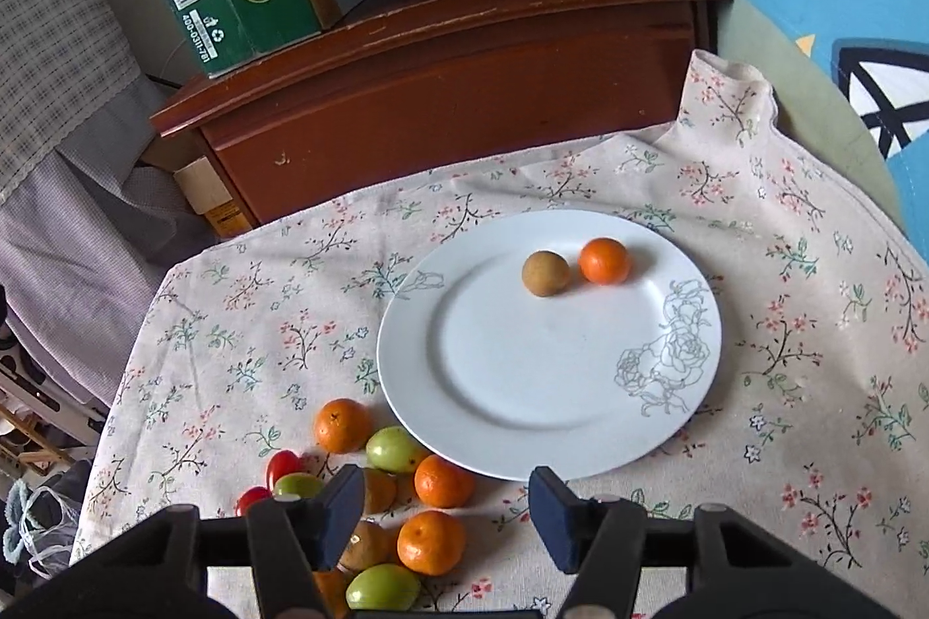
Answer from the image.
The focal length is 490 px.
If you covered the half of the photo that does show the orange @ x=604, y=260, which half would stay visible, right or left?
left
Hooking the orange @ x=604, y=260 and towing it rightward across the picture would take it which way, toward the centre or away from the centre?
away from the centre
